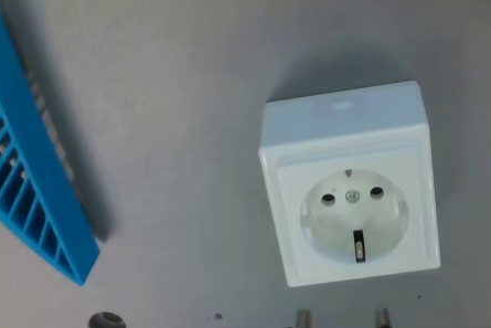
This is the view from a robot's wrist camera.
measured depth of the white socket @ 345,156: 23.4 centimetres
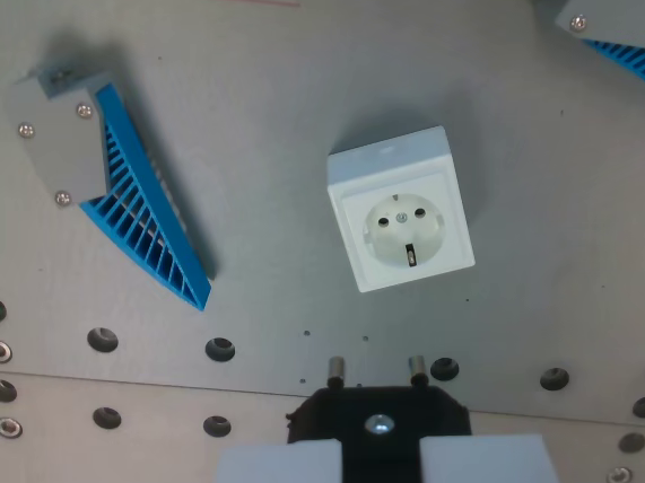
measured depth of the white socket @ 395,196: 32.4 centimetres
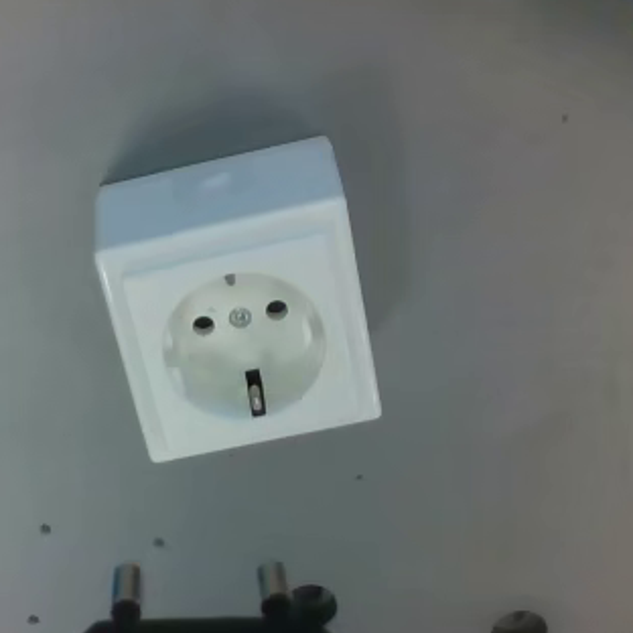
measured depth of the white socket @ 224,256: 28.7 centimetres
